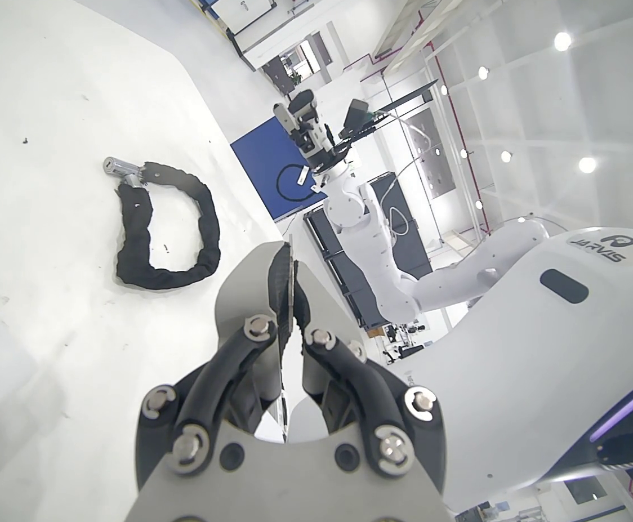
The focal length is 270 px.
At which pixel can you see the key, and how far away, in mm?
(289, 296), 121 mm

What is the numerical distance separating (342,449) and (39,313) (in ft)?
0.75

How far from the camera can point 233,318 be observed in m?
0.10

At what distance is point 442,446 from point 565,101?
17.395ft

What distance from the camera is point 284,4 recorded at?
4.80 meters

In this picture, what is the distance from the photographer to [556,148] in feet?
13.42

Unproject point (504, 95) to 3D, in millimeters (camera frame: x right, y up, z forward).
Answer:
(3123, 2740, 4541)

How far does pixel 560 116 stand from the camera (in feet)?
12.45

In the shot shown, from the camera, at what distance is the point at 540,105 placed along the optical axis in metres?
4.00

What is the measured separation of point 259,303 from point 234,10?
249.57 inches

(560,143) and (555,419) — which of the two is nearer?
(555,419)

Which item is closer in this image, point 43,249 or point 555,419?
point 43,249

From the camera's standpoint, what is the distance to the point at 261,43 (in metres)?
5.03

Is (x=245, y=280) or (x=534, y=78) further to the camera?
(x=534, y=78)

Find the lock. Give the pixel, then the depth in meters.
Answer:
(173, 237), 0.348 meters

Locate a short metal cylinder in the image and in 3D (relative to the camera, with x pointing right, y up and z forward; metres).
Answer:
[116,165], at (-0.225, 0.108, 0.281)

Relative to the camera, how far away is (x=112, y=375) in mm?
197

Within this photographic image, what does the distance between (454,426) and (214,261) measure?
0.38m

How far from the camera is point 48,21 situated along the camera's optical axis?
27.8cm

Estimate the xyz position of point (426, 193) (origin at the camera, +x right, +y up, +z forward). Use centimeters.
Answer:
(264.3, 163.3, 673.1)
